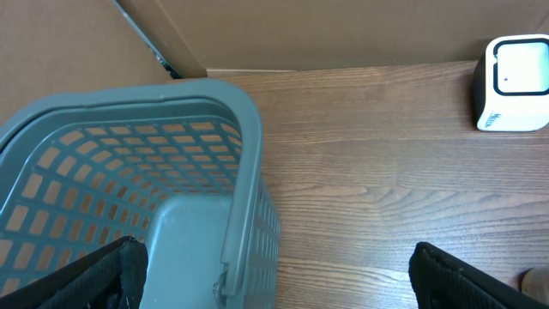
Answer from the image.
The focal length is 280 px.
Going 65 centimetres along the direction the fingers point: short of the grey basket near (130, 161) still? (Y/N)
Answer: N
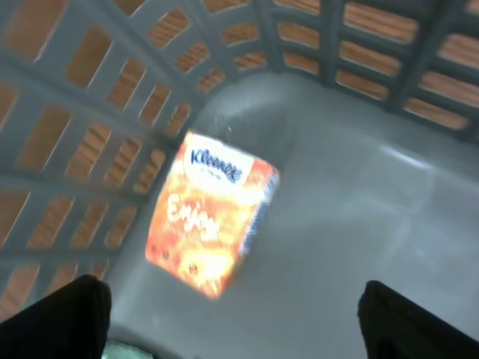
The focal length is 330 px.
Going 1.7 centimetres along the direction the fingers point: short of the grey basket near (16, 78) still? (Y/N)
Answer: Y
